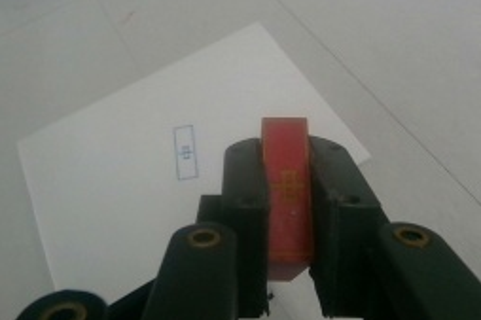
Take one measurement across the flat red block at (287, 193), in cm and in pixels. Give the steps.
True size ≈ 4.1 cm
Endpoints: (284, 117), (291, 280)
Size in pixels = √((291 − 284)² + (280 − 117)²) = 163 px
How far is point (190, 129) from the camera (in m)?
0.207
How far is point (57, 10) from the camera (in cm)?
26.7
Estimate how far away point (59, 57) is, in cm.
24.6
